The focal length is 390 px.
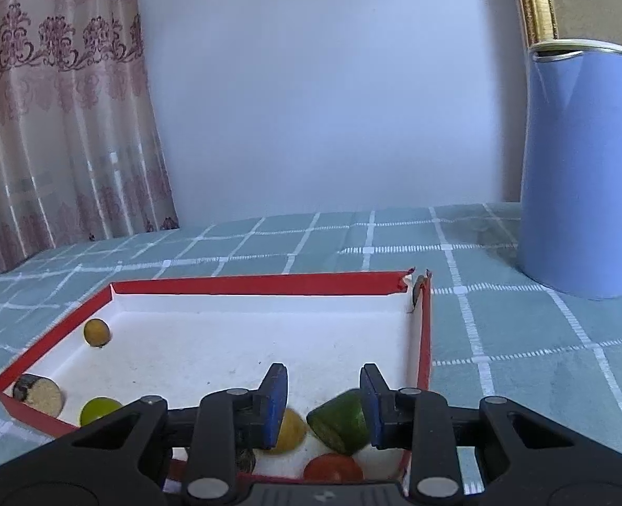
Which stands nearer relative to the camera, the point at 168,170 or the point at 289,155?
the point at 289,155

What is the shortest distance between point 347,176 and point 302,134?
6.98 inches

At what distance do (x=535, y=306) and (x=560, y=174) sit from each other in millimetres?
117

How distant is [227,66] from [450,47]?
0.662 m

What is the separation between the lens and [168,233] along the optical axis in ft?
2.212

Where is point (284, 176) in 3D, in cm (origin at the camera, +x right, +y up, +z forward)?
(-8.1, 23.0, 117.2)

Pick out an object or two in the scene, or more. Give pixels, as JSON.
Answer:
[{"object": "red tray", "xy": [419, 349]}]

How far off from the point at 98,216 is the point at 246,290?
1094mm

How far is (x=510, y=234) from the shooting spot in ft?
1.465

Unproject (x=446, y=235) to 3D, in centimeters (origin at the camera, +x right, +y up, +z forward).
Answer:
(16.9, 2.3, 47.1)

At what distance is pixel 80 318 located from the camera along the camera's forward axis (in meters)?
0.338

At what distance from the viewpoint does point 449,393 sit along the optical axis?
221mm

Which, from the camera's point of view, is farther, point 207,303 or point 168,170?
point 168,170

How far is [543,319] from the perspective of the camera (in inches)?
10.74

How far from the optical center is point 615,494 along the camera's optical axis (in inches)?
1.58

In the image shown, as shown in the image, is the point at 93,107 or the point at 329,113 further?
the point at 93,107

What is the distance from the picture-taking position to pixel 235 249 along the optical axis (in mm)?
529

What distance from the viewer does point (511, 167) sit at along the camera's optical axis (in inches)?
34.86
